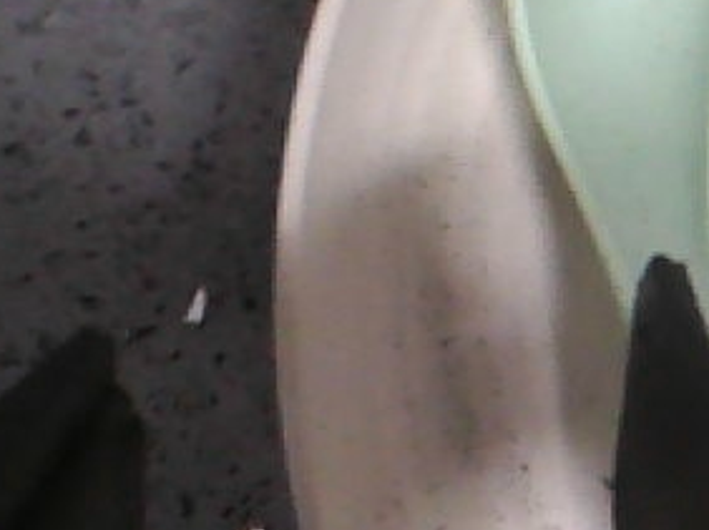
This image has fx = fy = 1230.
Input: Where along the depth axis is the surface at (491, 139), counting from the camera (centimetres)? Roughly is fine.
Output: I'd say 17 cm.
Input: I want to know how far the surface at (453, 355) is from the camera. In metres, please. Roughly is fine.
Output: I'd say 0.17 m.
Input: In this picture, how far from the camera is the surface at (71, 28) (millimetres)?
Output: Somewhere near 168 mm.
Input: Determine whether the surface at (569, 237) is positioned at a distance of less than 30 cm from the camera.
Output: Yep.
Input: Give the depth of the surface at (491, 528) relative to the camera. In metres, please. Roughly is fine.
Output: That's 0.17 m.
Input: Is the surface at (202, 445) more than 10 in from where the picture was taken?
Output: Nope.
